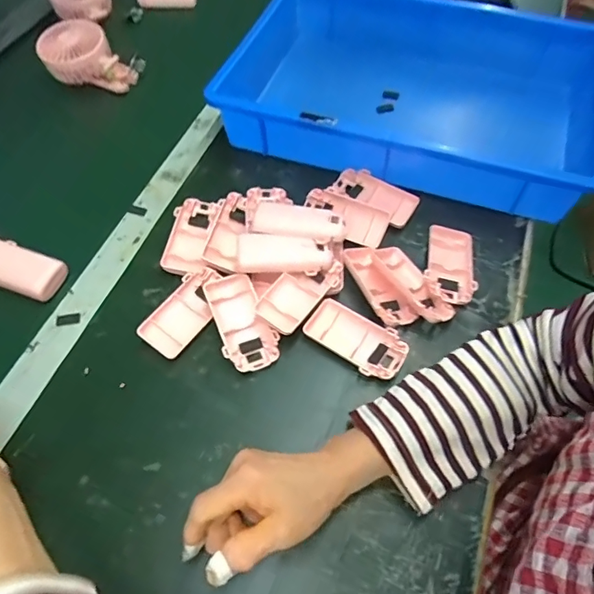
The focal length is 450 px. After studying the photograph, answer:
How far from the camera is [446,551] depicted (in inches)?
13.40

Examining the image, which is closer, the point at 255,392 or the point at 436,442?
the point at 436,442

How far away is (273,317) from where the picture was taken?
0.42 metres

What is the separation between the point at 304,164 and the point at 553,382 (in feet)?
1.21

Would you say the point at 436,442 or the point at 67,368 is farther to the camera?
the point at 67,368

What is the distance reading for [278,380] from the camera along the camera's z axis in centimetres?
41.6

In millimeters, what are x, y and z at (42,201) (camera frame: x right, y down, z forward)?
(-424, -159, 775)

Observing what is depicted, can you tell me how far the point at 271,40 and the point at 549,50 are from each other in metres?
0.37

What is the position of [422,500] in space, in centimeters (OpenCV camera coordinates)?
(9.6, 15.6, 33.7)

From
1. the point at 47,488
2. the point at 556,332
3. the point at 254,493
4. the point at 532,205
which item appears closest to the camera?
the point at 254,493

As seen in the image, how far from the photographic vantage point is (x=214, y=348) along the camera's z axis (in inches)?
17.11

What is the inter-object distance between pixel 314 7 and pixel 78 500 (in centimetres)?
67.3

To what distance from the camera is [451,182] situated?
0.49 metres

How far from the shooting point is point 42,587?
256mm

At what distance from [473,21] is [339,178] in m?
0.32

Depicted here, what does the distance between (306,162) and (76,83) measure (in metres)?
0.36

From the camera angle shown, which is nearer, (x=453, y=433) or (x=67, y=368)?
(x=453, y=433)

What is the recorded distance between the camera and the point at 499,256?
48.0cm

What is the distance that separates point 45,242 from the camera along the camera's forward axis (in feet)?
2.65

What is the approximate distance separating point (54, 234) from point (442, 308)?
2.247 ft

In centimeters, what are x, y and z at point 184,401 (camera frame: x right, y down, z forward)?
(-10.1, 9.4, 40.8)

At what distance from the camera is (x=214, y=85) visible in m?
0.52

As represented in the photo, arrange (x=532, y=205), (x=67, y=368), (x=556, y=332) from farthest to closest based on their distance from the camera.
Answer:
(x=532, y=205), (x=67, y=368), (x=556, y=332)
